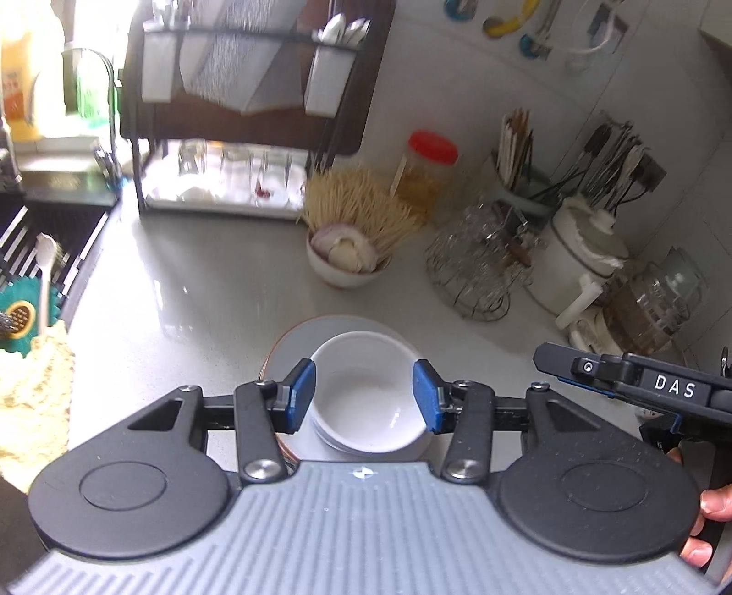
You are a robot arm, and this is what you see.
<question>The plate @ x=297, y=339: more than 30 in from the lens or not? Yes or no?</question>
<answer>no</answer>
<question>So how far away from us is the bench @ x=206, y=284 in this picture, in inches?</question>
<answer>16.4 in</answer>
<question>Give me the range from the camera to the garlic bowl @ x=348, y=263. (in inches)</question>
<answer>16.5 in</answer>
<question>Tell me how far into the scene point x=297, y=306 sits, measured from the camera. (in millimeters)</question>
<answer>447 mm</answer>
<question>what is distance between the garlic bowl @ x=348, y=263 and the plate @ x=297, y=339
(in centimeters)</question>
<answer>11.6 cm</answer>
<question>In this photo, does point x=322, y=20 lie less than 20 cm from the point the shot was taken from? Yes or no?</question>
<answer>no</answer>
